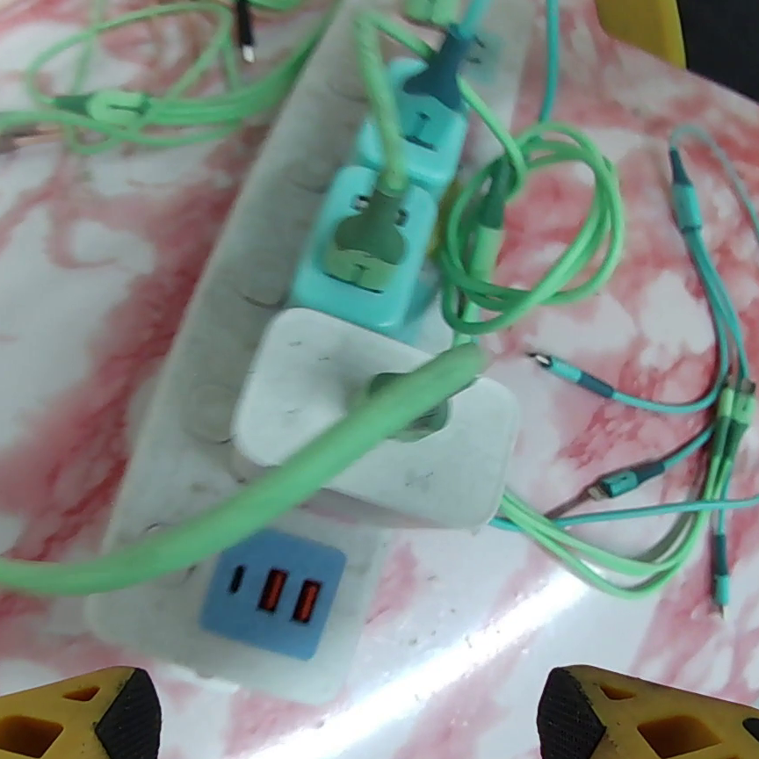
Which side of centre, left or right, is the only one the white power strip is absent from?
right
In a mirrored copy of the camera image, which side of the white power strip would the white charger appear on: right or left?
left
